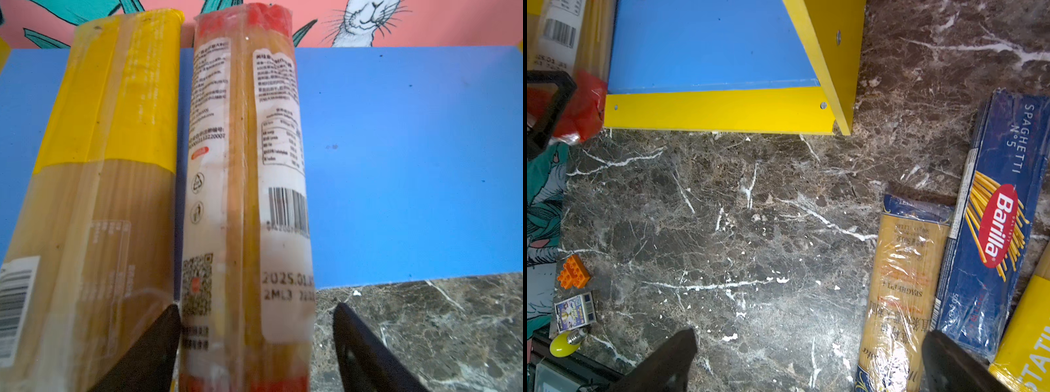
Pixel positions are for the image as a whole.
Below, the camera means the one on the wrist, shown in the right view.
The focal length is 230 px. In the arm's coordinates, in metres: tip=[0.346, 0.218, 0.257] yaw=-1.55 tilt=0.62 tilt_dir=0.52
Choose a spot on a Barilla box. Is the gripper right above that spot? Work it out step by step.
Barilla box: at (993, 227)
Going straight down, the gripper lands at: (861, 260)
Offset right in the image ~ 0.141 m
Offset up in the image ~ 0.043 m
Image right, in the arm's axes = (cos(yaw), sin(yaw)) = (cos(-1.55), sin(-1.55)) = (0.021, -1.000)
Image up, in the arm's axes = (-sin(yaw), cos(yaw)) = (1.000, 0.021)
Move = offset right * image right + offset up * image up = 0.141 * (0.021, -1.000) + 0.043 * (1.000, 0.021) = (0.046, -0.140) m
Goal = tip + move = (0.346, 0.218) + (0.046, -0.140) = (0.392, 0.078) m
Length of the move = sqrt(0.046**2 + (-0.140)**2) = 0.147 m
Lined up (within 0.02 m)? 0.147 >= 0.02, so no
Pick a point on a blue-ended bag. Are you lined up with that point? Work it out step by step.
Blue-ended bag: at (901, 283)
Going straight down, the gripper lands at: (861, 260)
Offset right in the image ~ 0.051 m
Offset up in the image ~ -0.020 m
Image right, in the arm's axes = (cos(yaw), sin(yaw)) = (cos(-1.55), sin(-1.55)) = (0.021, -1.000)
Image up, in the arm's axes = (-sin(yaw), cos(yaw)) = (1.000, 0.021)
Move = offset right * image right + offset up * image up = 0.051 * (0.021, -1.000) + (-0.020) * (1.000, 0.021) = (-0.019, -0.051) m
Goal = tip + move = (0.346, 0.218) + (-0.019, -0.051) = (0.327, 0.167) m
Length of the move = sqrt((-0.019)**2 + (-0.051)**2) = 0.054 m
Lined up (within 0.02 m)? 0.054 >= 0.02, so no
